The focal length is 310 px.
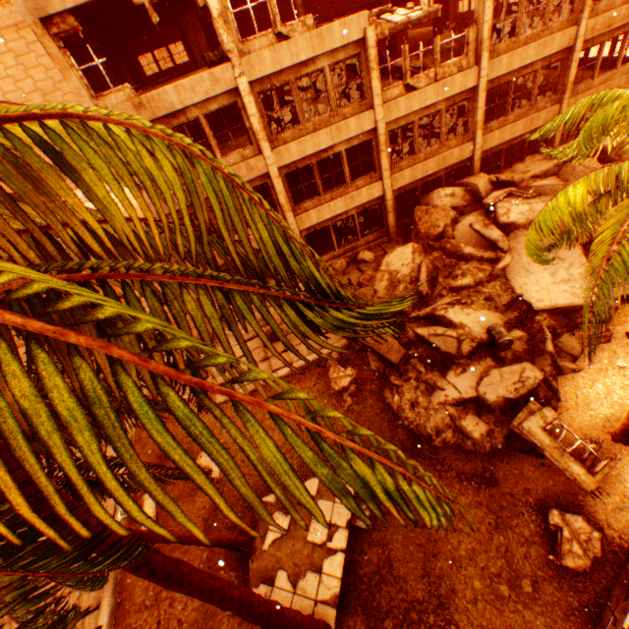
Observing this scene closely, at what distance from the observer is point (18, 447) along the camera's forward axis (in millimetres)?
1105

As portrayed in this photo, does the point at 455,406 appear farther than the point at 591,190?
Yes

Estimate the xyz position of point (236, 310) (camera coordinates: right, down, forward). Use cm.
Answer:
(-72, -4, 288)

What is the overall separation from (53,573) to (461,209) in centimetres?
1736

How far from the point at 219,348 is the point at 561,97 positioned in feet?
68.3

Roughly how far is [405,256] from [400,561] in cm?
1117

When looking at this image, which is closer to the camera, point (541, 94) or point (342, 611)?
point (342, 611)

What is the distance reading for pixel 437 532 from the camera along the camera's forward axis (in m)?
8.45

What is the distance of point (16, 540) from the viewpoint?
48.8 inches

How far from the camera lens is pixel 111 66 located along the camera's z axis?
16594 millimetres

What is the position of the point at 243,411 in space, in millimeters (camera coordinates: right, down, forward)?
(-269, 365, 1187)

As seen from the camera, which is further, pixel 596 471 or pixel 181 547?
pixel 181 547

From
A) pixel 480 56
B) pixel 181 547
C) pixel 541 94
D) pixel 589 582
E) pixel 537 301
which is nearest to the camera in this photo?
pixel 589 582

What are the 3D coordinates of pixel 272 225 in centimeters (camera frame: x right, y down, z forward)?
(-35, -74, 261)

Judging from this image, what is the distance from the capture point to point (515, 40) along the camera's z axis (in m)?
13.4

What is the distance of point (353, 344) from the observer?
42.1 ft

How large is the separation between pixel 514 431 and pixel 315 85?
679 inches

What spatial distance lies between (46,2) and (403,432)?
16.5 m

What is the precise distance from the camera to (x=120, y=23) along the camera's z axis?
15.2 metres

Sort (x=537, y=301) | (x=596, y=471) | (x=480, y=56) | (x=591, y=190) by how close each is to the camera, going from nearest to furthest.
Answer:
1. (x=591, y=190)
2. (x=596, y=471)
3. (x=537, y=301)
4. (x=480, y=56)

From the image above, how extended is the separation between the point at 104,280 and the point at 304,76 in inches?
513

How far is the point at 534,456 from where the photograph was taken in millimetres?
9016

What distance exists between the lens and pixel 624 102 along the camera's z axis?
5.11 metres
